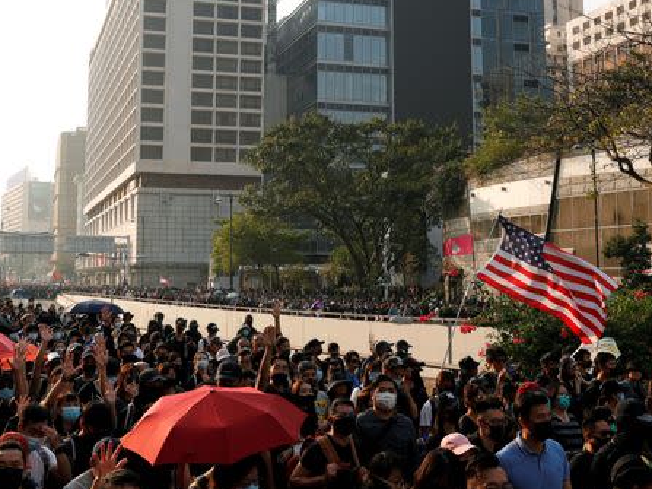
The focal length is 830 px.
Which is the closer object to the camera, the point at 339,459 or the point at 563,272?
the point at 339,459

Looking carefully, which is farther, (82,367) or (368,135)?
(368,135)

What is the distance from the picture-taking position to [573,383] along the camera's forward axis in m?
10.7

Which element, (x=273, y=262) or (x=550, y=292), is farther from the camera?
(x=273, y=262)

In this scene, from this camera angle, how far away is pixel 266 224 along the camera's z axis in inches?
2738

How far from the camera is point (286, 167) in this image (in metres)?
50.7

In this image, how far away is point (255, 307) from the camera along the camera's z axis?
125ft

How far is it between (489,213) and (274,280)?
109 feet

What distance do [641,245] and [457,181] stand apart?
18203 mm

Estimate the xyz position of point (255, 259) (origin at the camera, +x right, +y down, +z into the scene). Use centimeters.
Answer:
(-600, 124, 7072)

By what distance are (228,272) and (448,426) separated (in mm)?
71373

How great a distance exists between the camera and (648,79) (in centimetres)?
1780

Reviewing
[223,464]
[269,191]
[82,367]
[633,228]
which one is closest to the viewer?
[223,464]

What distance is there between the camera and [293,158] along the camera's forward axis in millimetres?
50337

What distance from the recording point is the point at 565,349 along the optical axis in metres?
17.6

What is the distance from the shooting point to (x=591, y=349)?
617 inches

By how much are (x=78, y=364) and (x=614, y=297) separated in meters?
13.5

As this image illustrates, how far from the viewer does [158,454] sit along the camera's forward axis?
4.89 metres

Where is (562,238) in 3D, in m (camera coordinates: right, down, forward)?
(10.75, -0.28, 38.48)

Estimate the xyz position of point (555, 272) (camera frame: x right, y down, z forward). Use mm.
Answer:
(3717, 446, 13747)

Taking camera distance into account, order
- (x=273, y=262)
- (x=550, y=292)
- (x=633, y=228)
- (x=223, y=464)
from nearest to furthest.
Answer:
(x=223, y=464) < (x=550, y=292) < (x=633, y=228) < (x=273, y=262)

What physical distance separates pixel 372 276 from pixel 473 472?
4745 cm

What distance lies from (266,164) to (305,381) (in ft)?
143
